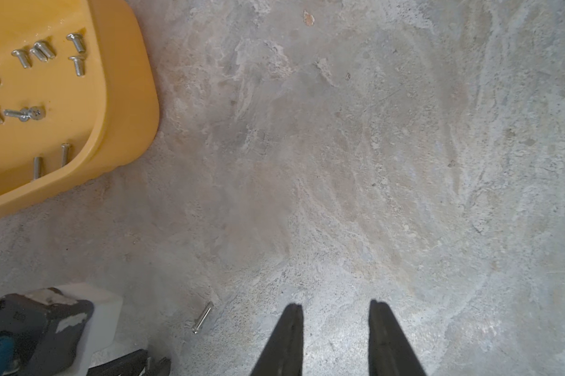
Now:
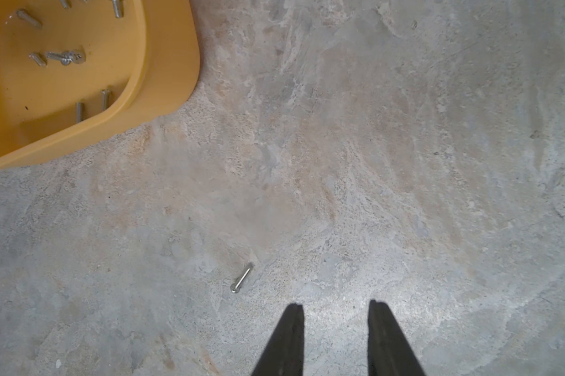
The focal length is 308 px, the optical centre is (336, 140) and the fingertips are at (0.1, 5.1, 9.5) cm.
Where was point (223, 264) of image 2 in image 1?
[184, 306]
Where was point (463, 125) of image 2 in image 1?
[394, 159]
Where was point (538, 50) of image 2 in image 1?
[447, 94]
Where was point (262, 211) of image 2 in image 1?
[222, 250]
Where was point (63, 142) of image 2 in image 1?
[20, 198]
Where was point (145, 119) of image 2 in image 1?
[106, 170]
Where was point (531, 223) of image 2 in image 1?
[456, 240]
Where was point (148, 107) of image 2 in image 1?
[108, 158]
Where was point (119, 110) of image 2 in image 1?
[81, 163]
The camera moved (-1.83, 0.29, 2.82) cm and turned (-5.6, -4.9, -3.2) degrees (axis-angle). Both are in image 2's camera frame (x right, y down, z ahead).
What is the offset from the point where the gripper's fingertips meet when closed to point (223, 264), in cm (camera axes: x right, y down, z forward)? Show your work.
In image 1: (184, 306)
Lens distortion: small
Without the rotation = (184, 306) rotated by (5.6, 4.9, 3.2) degrees = (214, 257)
Parallax in x = 214 - 223 = -9 px, too small to triangulate
Depth by eye ≈ 24.8 cm
Right of the camera ≈ -9.0 cm
Down from the camera ≈ 9.3 cm
From the fingertips = (right, down, depth) - fingertips = (-9.0, 9.3, 24.8) - (0.1, 5.1, 9.5) = (-9.1, 4.2, 15.3) cm
Between the fingers? no
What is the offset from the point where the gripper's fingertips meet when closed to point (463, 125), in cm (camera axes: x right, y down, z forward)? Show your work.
In image 1: (394, 159)
Lens distortion: small
Without the rotation = (394, 159) rotated by (5.6, 4.9, 3.2) degrees = (421, 133)
Parallax in x = 421 - 463 = -42 px
Pixels from centre = 421 - 336 = 85 px
Depth = (focal length · move right - pixels from centre · move ahead) / parallax = (308 · (-1.83) - 85 · 2.82) / (-42) = (-563.64 - 239.7) / (-42) = -803.34 / (-42) = 19.1 cm
Right of the camera = (x - centre x) · depth / focal length = (463 - 336) · 19.1 / 308 = 7.9 cm
Down from the camera = (y - centre y) · depth / focal length = (125 - 140) · 19.1 / 308 = -0.9 cm
From the fingertips = (right, down, depth) - fingertips = (7.9, -0.9, 19.1) - (0.1, 5.1, 9.5) = (7.8, -6.0, 9.6) cm
Between the fingers? no
